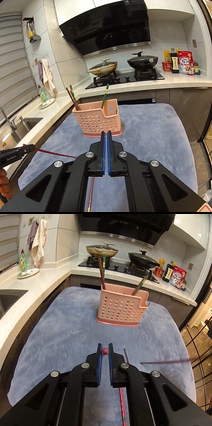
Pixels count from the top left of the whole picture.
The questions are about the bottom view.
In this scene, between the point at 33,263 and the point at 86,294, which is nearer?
the point at 86,294

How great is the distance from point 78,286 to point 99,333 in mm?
579

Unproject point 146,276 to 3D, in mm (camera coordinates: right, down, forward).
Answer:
(150, -164, 332)

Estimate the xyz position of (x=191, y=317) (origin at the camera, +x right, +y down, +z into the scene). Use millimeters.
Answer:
(1093, -27, 933)

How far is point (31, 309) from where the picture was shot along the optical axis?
1.080ft

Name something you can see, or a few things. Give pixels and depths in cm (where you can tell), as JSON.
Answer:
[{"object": "pink perforated basket", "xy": [121, 311], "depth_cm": 36.3}, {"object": "dish soap bottle", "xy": [22, 261]}, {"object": "blue-grey cloth", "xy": [65, 328], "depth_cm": 34.9}, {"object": "blurred dark red chopstick", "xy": [164, 361], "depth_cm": 31.7}]

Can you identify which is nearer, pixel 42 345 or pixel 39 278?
pixel 42 345

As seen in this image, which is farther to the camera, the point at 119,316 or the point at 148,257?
the point at 148,257

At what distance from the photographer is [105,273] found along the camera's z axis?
2.296ft

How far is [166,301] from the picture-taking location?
82.1 centimetres

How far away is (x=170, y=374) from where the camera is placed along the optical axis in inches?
11.00

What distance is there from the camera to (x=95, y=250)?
72.2cm

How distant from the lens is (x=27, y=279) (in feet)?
1.607

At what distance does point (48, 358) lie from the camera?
0.255 metres

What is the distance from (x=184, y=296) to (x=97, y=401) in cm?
110.6

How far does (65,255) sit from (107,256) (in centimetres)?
40.5

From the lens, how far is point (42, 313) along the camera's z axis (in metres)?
0.440

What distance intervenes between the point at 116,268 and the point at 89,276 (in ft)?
0.860
